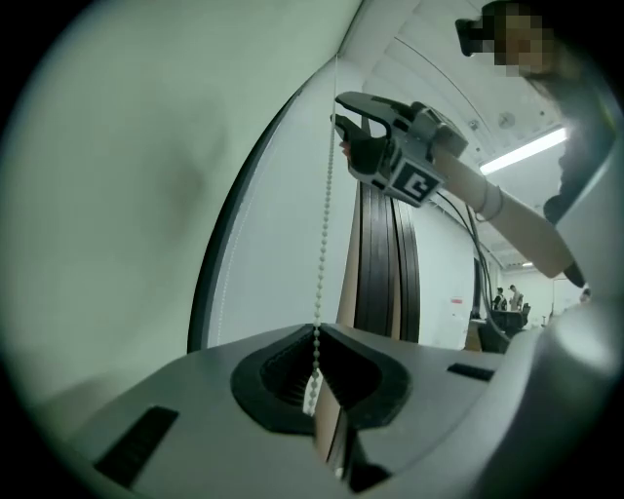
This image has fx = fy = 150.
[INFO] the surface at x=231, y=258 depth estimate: 0.24 m
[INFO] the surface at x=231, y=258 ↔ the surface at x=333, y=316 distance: 0.23 m
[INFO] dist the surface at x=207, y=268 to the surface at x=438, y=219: 3.28 m
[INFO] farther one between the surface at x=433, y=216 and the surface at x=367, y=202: The surface at x=433, y=216
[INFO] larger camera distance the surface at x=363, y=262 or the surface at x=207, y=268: The surface at x=363, y=262
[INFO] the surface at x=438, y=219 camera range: 2.24 m
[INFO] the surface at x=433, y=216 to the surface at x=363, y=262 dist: 2.79 m
